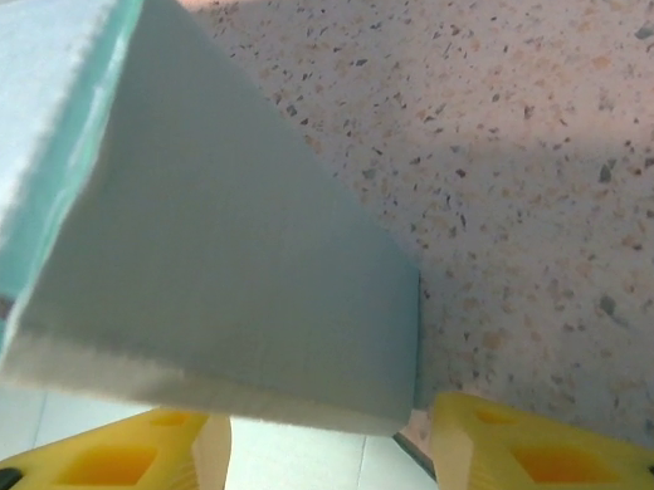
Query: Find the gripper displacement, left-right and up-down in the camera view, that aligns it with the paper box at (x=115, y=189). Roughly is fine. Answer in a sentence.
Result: Before approaching the paper box at (x=115, y=189), the arm must first move 22mm to the left and 54mm up.
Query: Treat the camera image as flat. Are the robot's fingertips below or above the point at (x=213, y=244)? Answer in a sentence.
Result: In the camera image, the robot's fingertips are below the point at (x=213, y=244).
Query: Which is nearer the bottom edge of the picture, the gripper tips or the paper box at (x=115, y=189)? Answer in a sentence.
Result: The gripper tips are closer to the bottom edge than the paper box at (x=115, y=189).
